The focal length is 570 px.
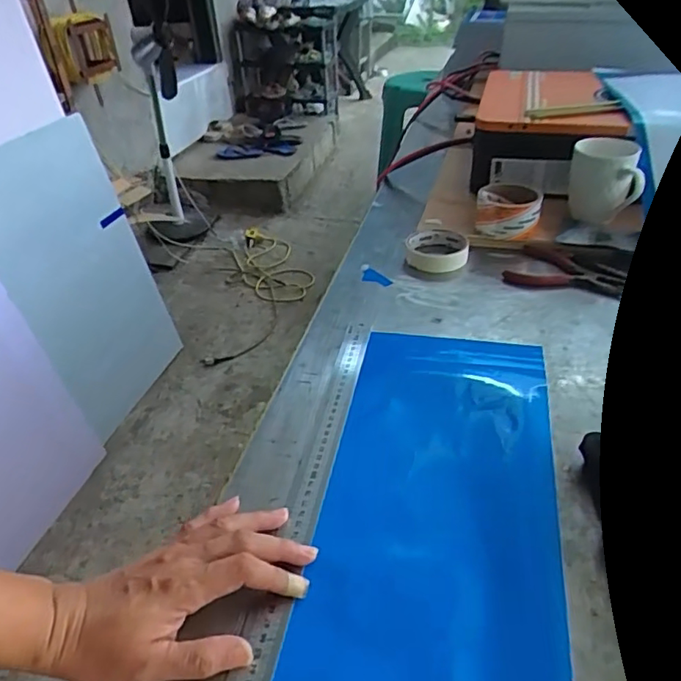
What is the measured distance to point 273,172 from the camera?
8.441ft

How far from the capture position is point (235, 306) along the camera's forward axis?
207.0cm

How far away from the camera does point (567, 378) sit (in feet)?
1.871

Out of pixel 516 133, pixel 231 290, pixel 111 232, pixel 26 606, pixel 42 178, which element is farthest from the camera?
pixel 231 290

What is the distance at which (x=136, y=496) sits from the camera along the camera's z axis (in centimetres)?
140.0

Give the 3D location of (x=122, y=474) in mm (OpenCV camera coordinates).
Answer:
(-548, 337, 1433)

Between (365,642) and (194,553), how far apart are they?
5.07 inches

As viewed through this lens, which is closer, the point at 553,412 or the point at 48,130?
the point at 553,412

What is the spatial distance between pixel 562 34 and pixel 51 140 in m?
1.190

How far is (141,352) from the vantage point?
1.592 m

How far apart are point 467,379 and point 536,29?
932mm

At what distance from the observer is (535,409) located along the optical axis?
1.742ft

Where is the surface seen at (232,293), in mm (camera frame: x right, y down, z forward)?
(-401, -174, 2122)

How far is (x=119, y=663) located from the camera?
0.343 meters

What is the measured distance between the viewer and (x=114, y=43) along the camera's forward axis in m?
2.066

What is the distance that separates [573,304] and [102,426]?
128.1 cm

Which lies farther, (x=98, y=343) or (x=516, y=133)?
(x=98, y=343)

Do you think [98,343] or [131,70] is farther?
[131,70]

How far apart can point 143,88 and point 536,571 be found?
92.31 inches

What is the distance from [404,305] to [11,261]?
106.2 centimetres

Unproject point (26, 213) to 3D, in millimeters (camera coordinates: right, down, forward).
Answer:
(-747, -301, 1353)

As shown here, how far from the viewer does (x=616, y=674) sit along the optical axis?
0.349 meters

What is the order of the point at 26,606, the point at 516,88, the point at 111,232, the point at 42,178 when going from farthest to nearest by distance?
1. the point at 111,232
2. the point at 42,178
3. the point at 516,88
4. the point at 26,606
